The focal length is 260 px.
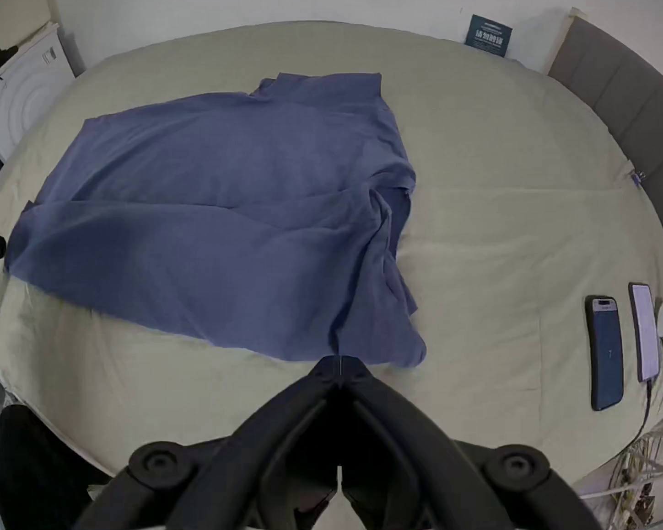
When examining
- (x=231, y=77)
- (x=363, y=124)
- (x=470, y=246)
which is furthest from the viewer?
(x=231, y=77)

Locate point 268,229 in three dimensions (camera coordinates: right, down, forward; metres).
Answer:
(-0.064, -0.036, 0.256)

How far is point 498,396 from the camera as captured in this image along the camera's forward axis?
0.639ft

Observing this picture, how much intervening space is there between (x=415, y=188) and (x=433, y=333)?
0.539ft

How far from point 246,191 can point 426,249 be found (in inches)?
8.10

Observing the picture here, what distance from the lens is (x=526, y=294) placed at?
0.234 meters

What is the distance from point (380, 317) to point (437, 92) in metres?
0.433

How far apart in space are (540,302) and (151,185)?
497mm

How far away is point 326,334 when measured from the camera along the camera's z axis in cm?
21.4

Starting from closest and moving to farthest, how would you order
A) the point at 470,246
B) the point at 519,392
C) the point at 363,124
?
1. the point at 519,392
2. the point at 470,246
3. the point at 363,124

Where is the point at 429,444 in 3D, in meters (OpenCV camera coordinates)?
(0.023, 0.044, 0.051)

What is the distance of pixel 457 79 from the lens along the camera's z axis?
0.429 meters

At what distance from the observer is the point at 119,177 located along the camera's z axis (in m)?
0.286

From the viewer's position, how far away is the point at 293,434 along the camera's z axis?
60 mm

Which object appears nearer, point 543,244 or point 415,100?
point 543,244

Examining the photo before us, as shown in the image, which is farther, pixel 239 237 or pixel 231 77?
pixel 231 77

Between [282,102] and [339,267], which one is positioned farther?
[282,102]

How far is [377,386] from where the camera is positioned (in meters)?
0.080

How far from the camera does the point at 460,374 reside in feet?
0.673

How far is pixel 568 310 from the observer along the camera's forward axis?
225mm

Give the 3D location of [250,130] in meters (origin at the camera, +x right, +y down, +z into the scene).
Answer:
(-0.114, -0.184, 0.317)

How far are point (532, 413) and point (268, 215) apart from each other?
34.7 centimetres

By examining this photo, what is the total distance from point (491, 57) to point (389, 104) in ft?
2.150
